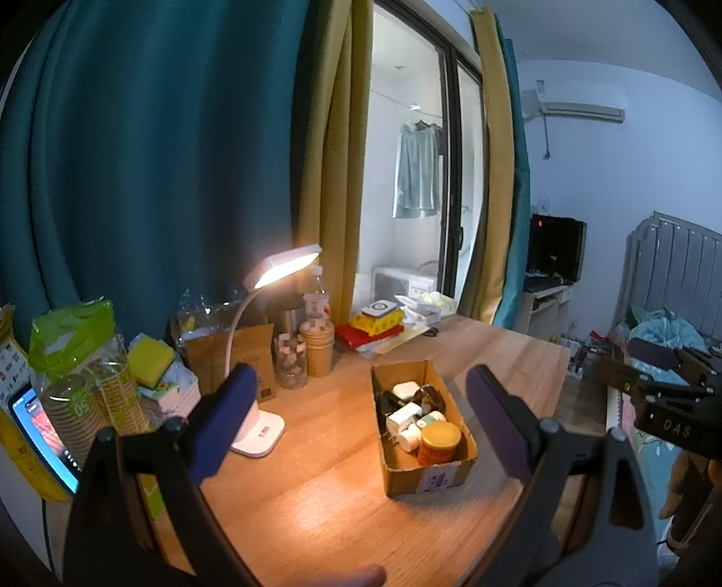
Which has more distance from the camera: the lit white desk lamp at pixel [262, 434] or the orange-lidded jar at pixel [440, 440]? the lit white desk lamp
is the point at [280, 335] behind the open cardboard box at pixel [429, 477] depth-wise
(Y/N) Y
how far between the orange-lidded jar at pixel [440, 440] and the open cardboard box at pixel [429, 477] about 5.3 cm
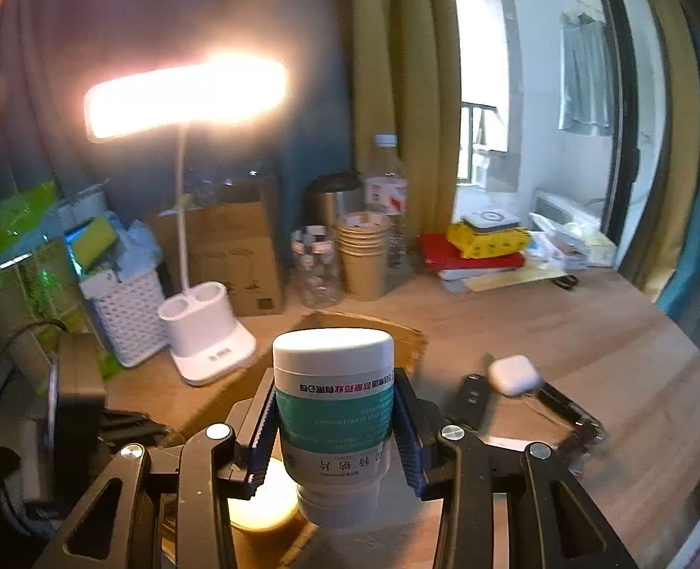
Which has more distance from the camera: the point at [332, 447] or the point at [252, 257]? the point at [252, 257]
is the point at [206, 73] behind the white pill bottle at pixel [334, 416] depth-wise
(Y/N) Y
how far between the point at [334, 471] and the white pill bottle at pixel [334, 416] about 2.2 cm
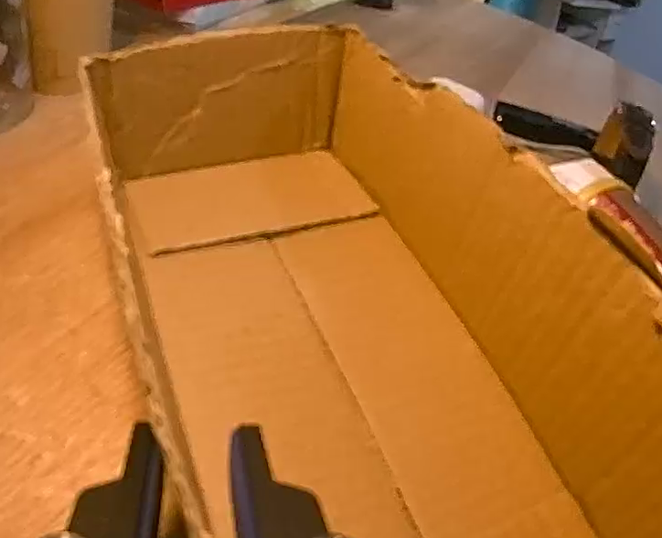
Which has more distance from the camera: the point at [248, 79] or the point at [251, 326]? the point at [248, 79]
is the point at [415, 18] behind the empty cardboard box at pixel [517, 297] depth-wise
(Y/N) Y
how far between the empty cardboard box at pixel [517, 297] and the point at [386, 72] about 10.6 cm
